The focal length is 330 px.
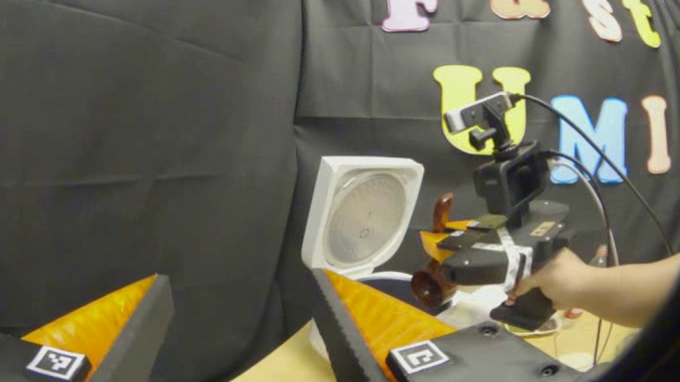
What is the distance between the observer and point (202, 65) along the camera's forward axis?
2.475 feet

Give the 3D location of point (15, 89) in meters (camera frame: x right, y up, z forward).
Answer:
(-0.534, 0.175, 0.301)

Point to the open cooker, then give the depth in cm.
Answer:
(363, 214), 63.7 cm

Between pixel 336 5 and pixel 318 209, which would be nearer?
pixel 318 209

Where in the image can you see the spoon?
(428,285)

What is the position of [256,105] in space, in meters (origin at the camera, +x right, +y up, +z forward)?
(-0.279, 0.329, 1.021)

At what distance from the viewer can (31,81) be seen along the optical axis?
0.33 meters

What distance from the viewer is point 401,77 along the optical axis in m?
1.11

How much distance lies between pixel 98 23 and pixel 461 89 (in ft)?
3.62

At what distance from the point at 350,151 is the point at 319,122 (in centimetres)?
17.7

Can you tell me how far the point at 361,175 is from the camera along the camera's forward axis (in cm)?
57.1

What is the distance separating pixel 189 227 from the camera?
2.682ft

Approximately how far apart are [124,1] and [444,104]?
1030 millimetres

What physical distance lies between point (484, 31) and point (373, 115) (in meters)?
0.59

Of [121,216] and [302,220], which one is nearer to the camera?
[121,216]

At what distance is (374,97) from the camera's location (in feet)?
3.73

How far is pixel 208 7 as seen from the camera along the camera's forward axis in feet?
2.38

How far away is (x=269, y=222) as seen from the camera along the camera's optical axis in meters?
1.15

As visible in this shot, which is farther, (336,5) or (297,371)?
(336,5)
